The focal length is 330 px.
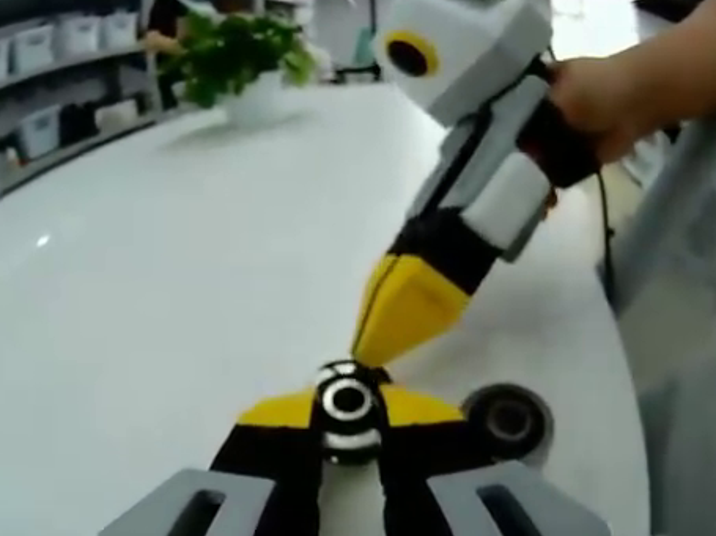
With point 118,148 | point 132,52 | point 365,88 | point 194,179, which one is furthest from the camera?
point 132,52

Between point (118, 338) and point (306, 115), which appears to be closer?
point (118, 338)

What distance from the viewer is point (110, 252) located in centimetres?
25.7

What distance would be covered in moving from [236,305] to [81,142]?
213.3 centimetres

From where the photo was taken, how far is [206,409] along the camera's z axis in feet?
0.46

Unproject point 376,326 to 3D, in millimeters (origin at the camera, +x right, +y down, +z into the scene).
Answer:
(7, 21, 122)

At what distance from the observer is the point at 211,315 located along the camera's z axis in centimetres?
19.4

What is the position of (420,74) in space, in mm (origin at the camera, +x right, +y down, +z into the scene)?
(30, -89, 135)

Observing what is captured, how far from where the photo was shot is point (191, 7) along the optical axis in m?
0.97

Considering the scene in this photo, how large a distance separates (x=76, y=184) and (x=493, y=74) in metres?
0.70

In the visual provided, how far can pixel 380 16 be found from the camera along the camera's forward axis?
13.273ft

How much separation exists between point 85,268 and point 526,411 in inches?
13.59

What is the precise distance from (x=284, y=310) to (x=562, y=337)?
0.552 feet

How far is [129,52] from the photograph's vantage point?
154.0 cm

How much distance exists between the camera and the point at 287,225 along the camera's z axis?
0.29 m

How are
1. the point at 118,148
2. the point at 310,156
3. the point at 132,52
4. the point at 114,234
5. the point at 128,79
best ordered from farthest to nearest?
the point at 128,79 > the point at 132,52 > the point at 118,148 > the point at 310,156 > the point at 114,234

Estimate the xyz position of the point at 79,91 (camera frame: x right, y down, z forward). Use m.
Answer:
(-2.070, -1.262, 1.580)

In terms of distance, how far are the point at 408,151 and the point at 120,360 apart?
44.0cm

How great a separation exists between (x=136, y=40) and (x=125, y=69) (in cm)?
49.5

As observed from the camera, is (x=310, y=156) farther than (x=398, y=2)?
Yes

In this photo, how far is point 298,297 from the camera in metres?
0.21

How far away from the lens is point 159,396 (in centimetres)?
14.2
